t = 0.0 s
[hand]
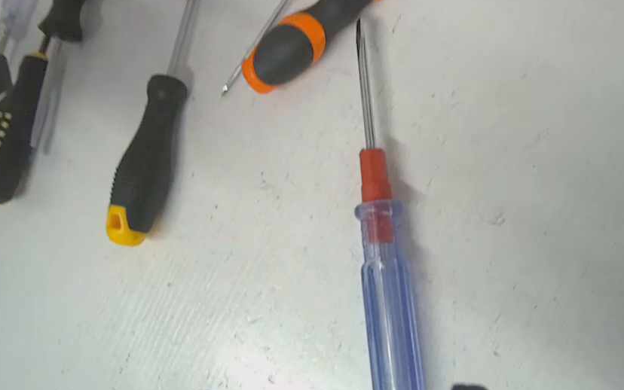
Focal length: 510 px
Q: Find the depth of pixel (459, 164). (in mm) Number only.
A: 211
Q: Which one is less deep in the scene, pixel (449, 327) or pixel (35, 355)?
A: pixel (449, 327)
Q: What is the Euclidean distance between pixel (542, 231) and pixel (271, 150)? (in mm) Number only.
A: 120
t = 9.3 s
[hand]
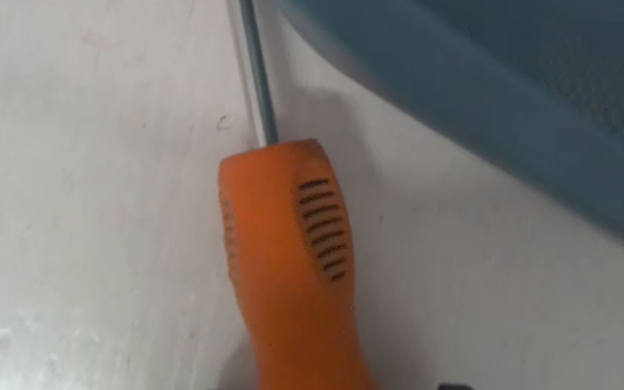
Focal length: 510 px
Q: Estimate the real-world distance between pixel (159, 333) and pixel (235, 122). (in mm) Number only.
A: 41
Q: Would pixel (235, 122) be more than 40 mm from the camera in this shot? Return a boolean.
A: True
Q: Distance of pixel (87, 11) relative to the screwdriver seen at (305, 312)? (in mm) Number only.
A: 66
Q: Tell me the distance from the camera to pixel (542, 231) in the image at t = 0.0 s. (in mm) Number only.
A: 196
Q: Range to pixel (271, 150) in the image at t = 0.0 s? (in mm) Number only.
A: 247
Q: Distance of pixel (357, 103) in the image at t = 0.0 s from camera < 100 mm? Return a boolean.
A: False
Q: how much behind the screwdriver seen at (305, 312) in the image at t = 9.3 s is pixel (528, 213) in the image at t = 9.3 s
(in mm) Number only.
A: 32
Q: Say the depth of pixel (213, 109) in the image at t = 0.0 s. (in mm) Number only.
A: 265
